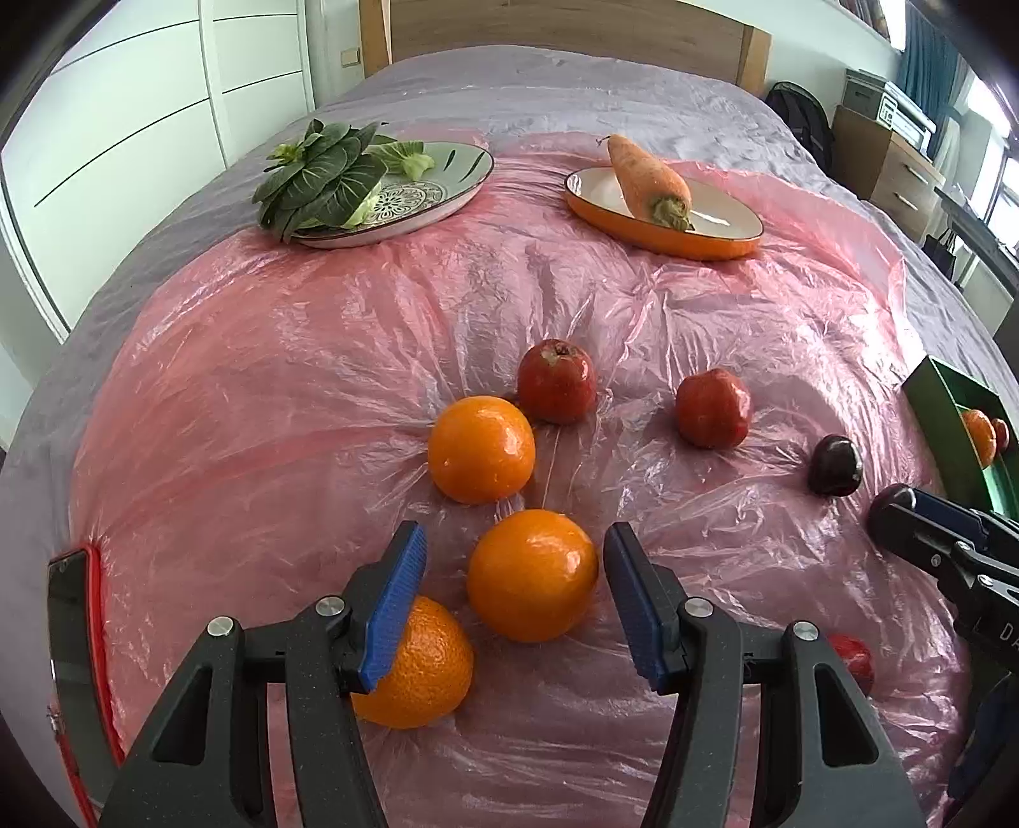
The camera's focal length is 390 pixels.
1. Someone ordered these by distance from the lens, farthest first: the carrot near (656, 193), then the orange near (532, 573). Is that correct or wrong?
A. correct B. wrong
A
2. With y measured downward from the top of the image, whose center has the higher y number, the small red fruit near (557, 381) or the carrot near (656, 193)?
A. the small red fruit B. the carrot
A
3. Suppose a radar at the camera lens pinged once. Would the echo off the carrot near (656, 193) arrive after the echo off the orange near (532, 573)?
A. no B. yes
B
